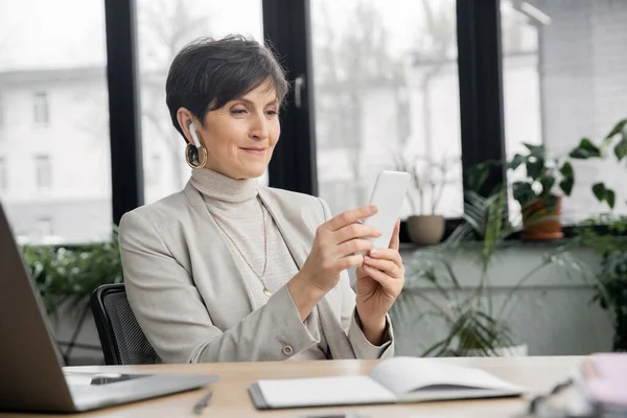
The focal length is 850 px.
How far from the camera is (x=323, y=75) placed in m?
3.85

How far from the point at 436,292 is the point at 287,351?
2130 millimetres

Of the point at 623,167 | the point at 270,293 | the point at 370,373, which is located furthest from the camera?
the point at 623,167

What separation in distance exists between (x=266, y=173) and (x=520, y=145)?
1151 mm

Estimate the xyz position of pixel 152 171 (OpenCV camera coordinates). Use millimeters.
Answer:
(-786, -181, 4125)

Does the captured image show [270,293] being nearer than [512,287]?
Yes

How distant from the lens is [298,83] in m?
3.81

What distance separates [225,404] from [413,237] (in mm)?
2613

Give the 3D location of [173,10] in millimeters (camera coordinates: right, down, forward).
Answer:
(-674, -956, 4090)

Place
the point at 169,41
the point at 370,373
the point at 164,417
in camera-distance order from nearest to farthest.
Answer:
1. the point at 164,417
2. the point at 370,373
3. the point at 169,41

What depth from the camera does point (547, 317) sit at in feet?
11.3

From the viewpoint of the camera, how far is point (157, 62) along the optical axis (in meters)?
4.13

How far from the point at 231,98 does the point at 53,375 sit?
1012mm

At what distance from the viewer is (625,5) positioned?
3.41 metres

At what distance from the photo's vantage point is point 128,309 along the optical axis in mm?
1707

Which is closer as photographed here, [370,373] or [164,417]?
[164,417]

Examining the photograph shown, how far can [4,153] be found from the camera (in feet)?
14.1

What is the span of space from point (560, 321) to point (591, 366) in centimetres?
282

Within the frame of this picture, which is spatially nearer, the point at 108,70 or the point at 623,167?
the point at 623,167

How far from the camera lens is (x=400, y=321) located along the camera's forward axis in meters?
3.46

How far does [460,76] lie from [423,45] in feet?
0.72

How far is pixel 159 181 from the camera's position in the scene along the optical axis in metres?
4.11

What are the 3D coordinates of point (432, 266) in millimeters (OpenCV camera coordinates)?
(479, 234, 3418)
